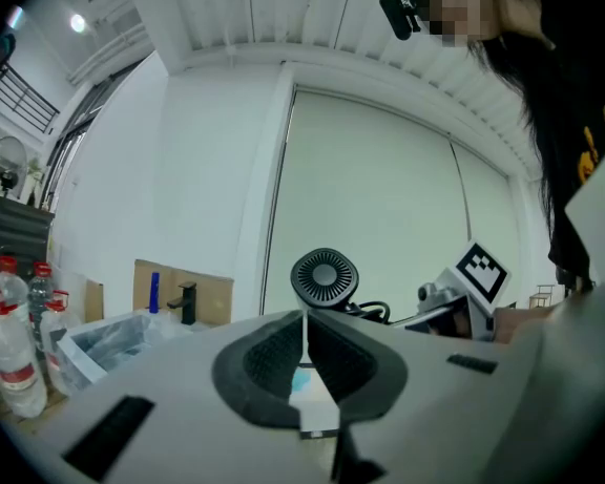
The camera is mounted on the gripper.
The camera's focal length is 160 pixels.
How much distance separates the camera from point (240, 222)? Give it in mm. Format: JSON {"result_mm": 685}
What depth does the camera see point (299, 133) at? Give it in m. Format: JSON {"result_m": 0.987}
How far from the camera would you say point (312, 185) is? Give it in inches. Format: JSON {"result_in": 37.2}
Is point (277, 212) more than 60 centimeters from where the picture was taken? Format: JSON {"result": true}
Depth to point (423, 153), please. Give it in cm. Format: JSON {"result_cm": 110.7}
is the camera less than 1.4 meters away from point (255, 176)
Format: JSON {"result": true}
